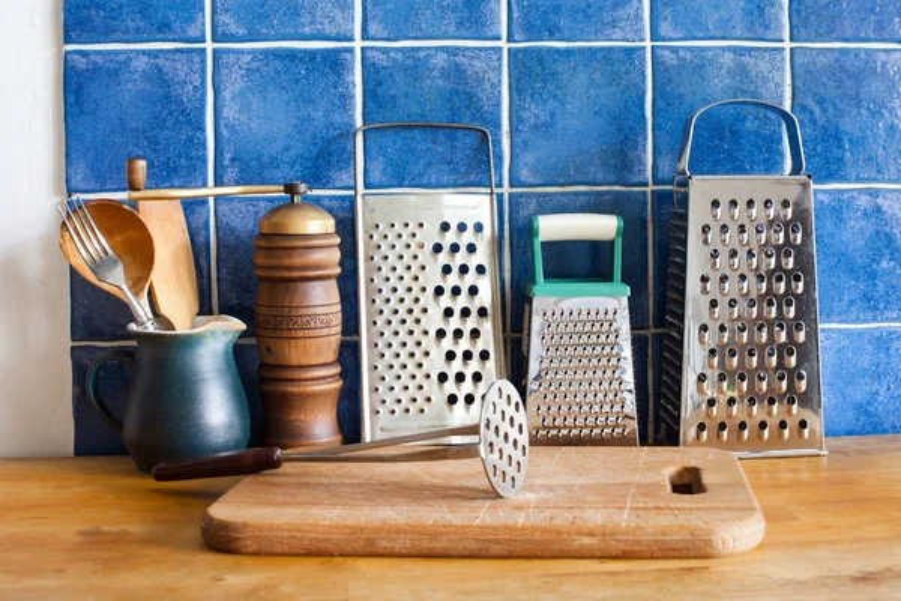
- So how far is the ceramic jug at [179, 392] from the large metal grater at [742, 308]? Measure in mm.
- About 376 mm.
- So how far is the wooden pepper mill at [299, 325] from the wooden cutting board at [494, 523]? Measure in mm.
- About 224 mm.
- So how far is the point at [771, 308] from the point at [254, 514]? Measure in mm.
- About 381 mm.
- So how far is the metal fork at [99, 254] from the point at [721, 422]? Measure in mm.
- About 429 mm.
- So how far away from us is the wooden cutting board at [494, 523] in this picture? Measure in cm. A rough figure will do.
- About 88 cm.
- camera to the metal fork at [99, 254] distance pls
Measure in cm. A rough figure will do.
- About 104 cm.
